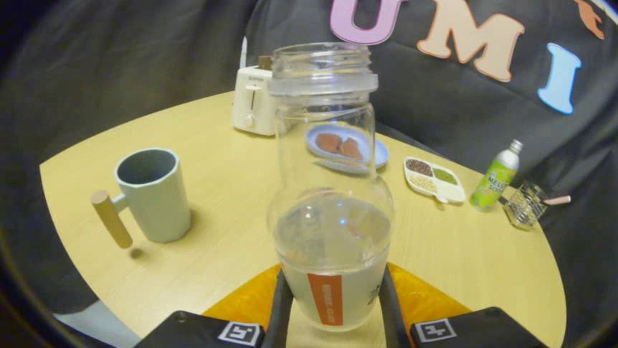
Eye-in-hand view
**Question:** The surface at (252, 85) and the surface at (196, 212): which one is nearer to the camera?
**Answer:** The surface at (196, 212).

**Question:** I'd like the distance from the camera to the surface at (333, 337). [mm]
**Answer:** Approximately 188 mm.

**Question:** Estimate the camera's range to the surface at (415, 180). [mm]
**Answer:** Approximately 461 mm.

**Question:** Compute the depth of the surface at (430, 148) in camera coordinates. [mm]
**Answer:** Approximately 786 mm.

**Question:** Tell me the distance from the viewpoint to the surface at (469, 226). [mm]
**Answer:** Approximately 370 mm.

